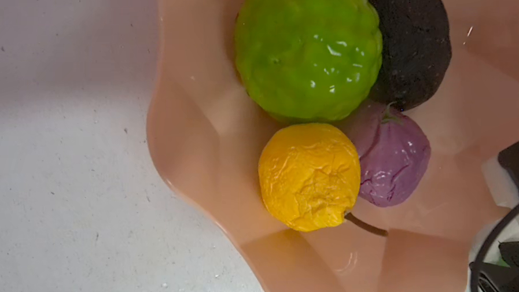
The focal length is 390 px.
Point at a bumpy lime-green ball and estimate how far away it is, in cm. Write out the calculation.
Pixel: (305, 26)
Endpoints: (235, 43), (381, 43)
Size in pixels = 381 - 235 = 146 px
Physical size: about 7.2 cm
Distance = focal length * physical size / size in pixels = 390 * 7.2 / 146 = 19.2 cm
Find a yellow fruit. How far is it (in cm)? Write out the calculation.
Pixel: (309, 173)
Endpoints: (303, 123), (316, 228)
Size in pixels = sqrt((316 - 303)^2 + (228 - 123)^2) = 106 px
Physical size: about 5.1 cm
Distance = focal length * physical size / size in pixels = 390 * 5.1 / 106 = 18.8 cm
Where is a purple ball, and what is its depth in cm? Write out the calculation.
Pixel: (387, 137)
Endpoints: (375, 101), (403, 200)
Size in pixels = sqrt((403 - 375)^2 + (200 - 101)^2) = 103 px
Physical size: about 5.5 cm
Distance = focal length * physical size / size in pixels = 390 * 5.5 / 103 = 20.8 cm
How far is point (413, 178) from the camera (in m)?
0.220
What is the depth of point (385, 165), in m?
0.213
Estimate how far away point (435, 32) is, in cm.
21.3
